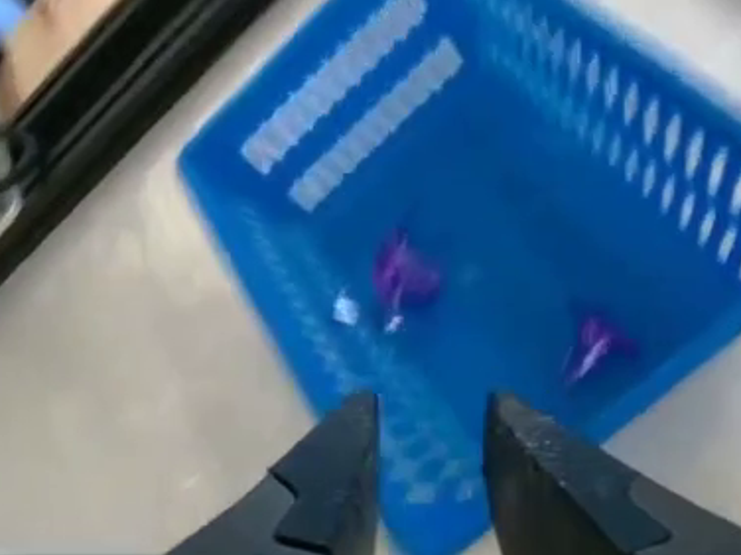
Where does the blue basket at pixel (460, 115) lie vertically with respect to the gripper's line of approach, according to the wrist camera, in centimeters?
Answer: Up 4.4 centimetres
Must the jaws be moved left so they line up with the blue basket?
Answer: No
Tool tip moves 7 centimetres along its heading. Still short of the blue basket afterwards?
Answer: Yes
